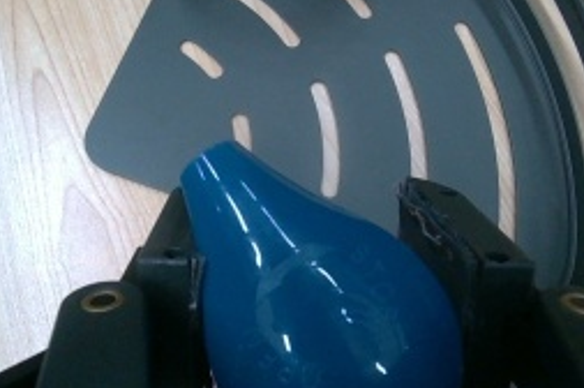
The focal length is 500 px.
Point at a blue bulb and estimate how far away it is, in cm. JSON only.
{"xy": [317, 319], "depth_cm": 7.1}
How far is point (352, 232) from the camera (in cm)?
8.2
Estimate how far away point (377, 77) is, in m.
0.24
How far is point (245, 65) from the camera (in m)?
0.24
